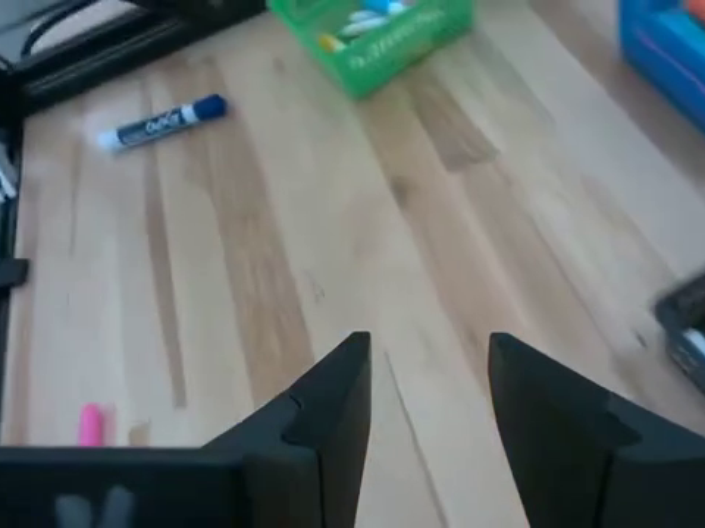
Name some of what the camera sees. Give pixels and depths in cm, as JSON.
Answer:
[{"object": "blue-capped marker", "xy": [165, 121], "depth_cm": 43.3}]

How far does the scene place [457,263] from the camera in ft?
1.01

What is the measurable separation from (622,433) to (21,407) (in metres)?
0.40

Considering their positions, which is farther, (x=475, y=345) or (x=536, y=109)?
(x=536, y=109)

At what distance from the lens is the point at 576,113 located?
0.34m

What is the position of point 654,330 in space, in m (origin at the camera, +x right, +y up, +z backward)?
(0.170, -0.037, -0.255)

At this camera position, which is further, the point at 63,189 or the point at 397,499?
the point at 63,189

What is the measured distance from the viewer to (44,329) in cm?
37.7

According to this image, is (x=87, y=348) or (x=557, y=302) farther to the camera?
(x=87, y=348)

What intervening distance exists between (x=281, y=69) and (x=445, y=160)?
0.644 feet

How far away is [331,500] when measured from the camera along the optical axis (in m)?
0.07

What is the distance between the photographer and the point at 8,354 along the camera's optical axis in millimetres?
376

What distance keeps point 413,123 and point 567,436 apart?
33.4 centimetres

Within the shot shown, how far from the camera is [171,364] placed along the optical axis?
0.33 metres

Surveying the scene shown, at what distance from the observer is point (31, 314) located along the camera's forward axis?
38.8cm

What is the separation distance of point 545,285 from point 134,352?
0.928 ft

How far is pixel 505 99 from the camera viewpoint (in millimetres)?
358

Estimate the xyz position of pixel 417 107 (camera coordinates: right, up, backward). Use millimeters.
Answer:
(53, 126, -379)
